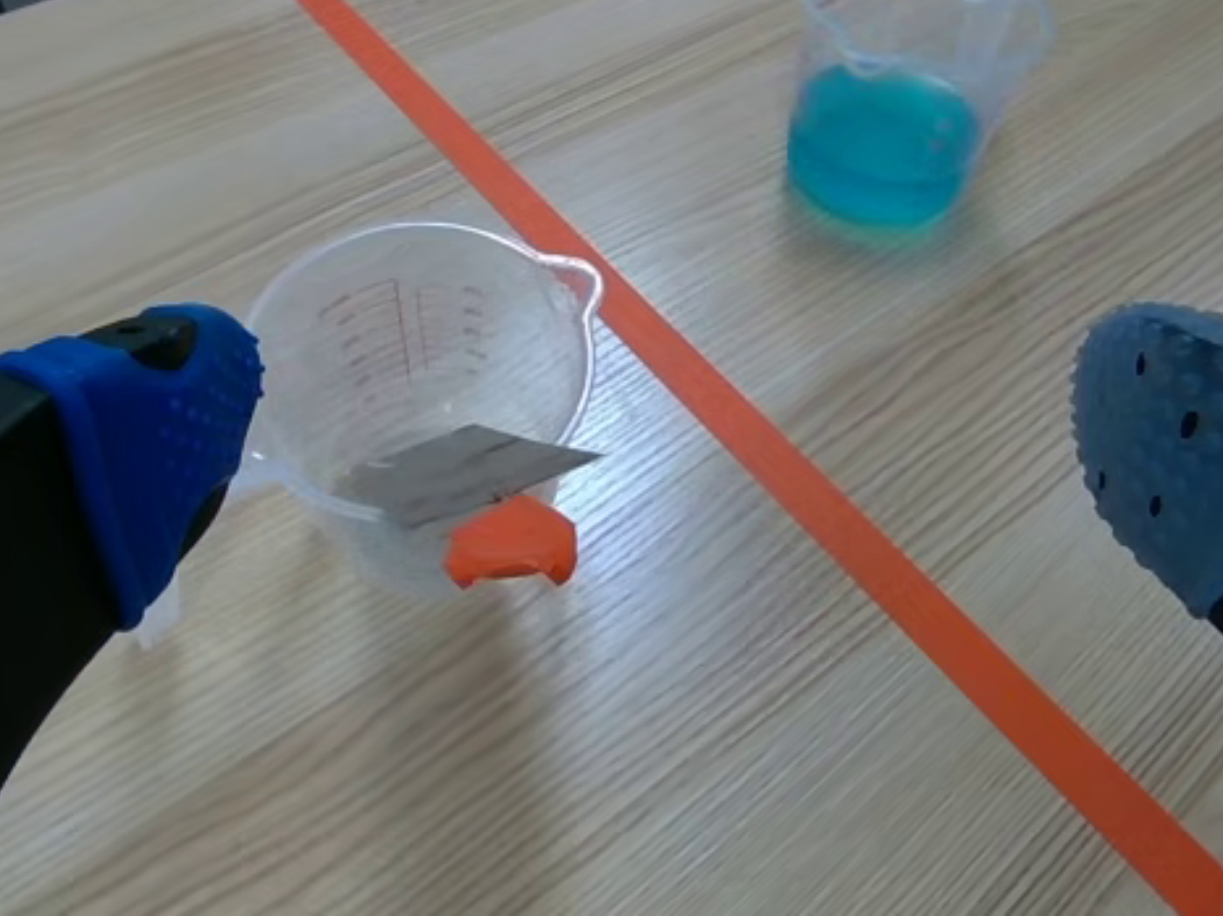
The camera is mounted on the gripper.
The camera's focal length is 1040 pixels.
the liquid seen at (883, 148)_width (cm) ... 7.1
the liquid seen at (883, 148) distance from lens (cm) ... 39.6
